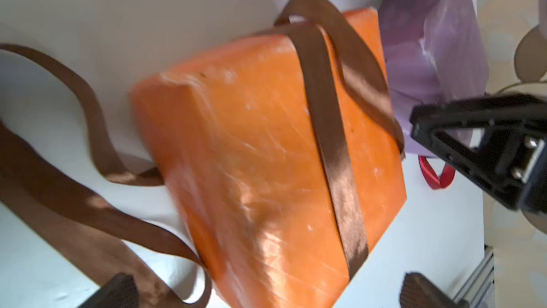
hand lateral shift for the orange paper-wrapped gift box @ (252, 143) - 0.7 cm to the left
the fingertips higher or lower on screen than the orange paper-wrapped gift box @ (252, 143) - Lower
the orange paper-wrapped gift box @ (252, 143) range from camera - 10.7 cm
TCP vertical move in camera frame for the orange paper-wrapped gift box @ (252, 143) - Up
